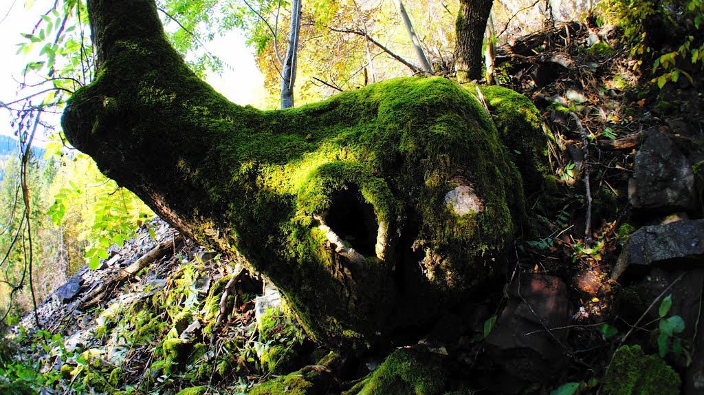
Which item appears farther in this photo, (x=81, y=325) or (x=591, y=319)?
(x=81, y=325)

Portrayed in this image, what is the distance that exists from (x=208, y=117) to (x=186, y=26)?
5485mm

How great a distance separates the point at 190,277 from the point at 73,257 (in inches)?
1182

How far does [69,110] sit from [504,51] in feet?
15.2

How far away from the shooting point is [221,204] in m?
2.50

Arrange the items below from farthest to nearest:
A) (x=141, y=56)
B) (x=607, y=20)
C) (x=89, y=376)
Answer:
1. (x=607, y=20)
2. (x=89, y=376)
3. (x=141, y=56)

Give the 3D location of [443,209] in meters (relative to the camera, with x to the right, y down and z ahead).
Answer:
(0.56, 0.07, 2.16)

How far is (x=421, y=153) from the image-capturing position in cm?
235

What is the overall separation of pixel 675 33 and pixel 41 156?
222 inches

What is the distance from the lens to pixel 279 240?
2334 mm

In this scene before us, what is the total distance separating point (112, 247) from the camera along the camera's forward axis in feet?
19.0

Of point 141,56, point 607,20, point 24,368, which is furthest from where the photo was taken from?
point 607,20

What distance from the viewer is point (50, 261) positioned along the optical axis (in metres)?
25.8

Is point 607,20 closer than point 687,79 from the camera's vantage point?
No

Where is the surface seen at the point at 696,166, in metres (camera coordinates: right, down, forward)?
(2.30, -0.21, 2.36)

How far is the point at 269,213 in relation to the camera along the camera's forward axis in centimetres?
238

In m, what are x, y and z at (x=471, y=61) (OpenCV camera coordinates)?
(1.35, -1.54, 4.00)

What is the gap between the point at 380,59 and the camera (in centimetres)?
1248

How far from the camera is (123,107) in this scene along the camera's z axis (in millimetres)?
2604

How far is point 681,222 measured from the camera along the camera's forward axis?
208 cm

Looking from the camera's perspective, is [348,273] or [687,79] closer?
[348,273]

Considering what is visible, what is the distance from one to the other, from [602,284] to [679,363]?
0.58 m

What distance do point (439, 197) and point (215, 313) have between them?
2.73 m
